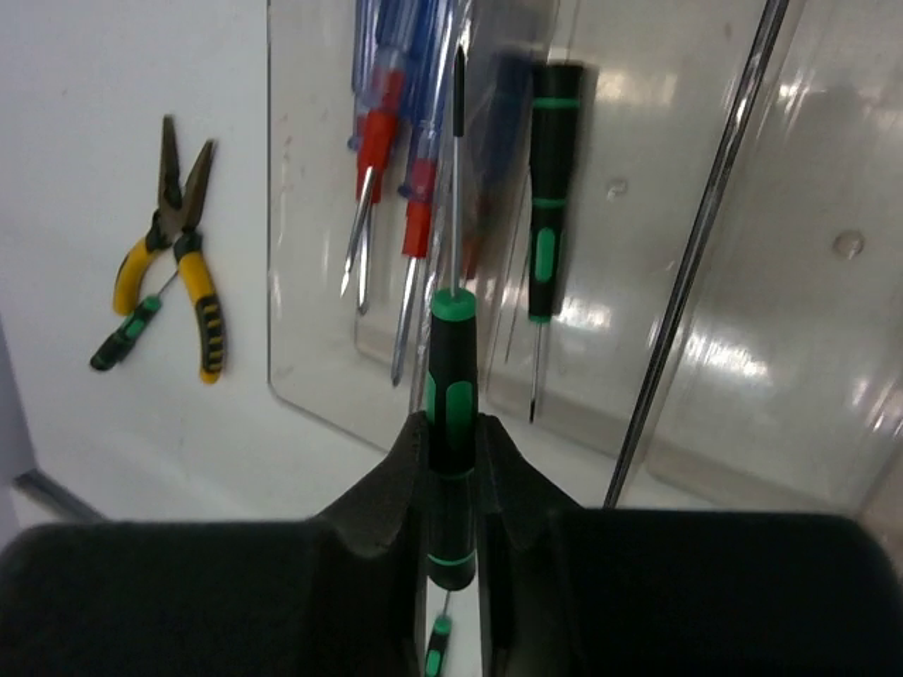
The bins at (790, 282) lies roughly 13.1 cm from the fingertips.
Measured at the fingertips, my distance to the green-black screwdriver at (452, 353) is 2.8 cm.
